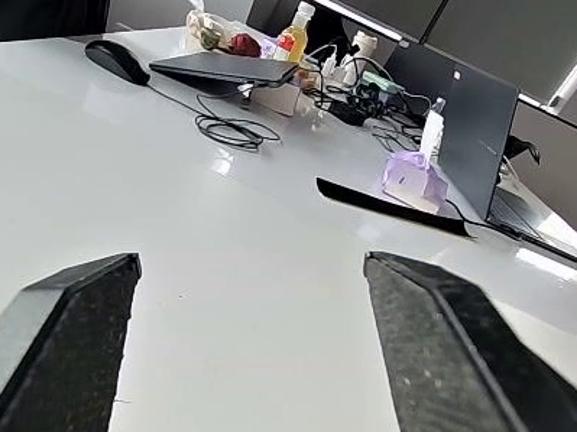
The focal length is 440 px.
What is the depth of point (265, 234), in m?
0.440
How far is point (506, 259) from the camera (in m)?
0.693
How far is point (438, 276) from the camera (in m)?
0.078
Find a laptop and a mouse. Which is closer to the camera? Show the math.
Laptop: pixel (483, 148), depth: about 83.3 cm
Mouse: pixel (104, 54), depth: about 67.2 cm
Depths: 67.2 < 83.3
Answer: mouse
